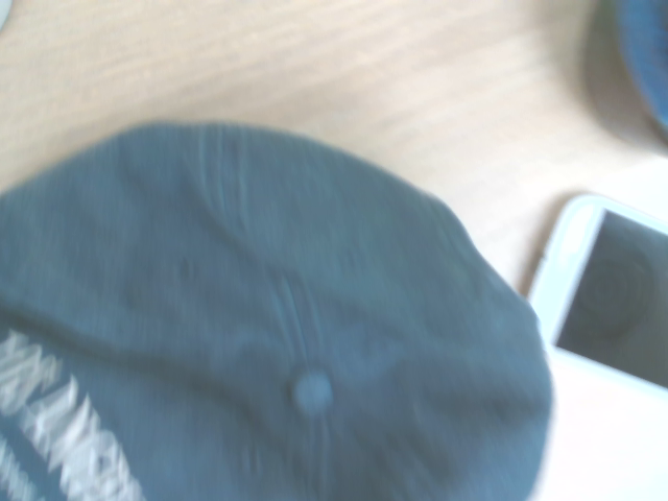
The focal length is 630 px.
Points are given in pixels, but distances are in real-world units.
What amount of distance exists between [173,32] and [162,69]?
0.014 metres

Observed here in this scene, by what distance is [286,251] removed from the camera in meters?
0.209

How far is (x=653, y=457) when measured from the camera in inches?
10.63

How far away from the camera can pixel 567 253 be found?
0.253 meters

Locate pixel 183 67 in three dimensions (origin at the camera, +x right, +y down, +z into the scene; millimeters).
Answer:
(-57, -67, 241)

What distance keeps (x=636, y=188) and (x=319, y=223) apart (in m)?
0.136

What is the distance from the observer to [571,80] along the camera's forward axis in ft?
0.832

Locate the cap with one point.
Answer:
[262, 334]

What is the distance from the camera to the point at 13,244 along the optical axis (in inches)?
8.07

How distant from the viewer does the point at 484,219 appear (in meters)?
0.255

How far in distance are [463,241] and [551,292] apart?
0.063 meters

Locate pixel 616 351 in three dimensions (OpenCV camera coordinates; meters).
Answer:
(0.114, 0.043, 0.259)

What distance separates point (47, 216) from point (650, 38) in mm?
205

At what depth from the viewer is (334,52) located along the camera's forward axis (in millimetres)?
245

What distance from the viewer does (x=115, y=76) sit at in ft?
0.781
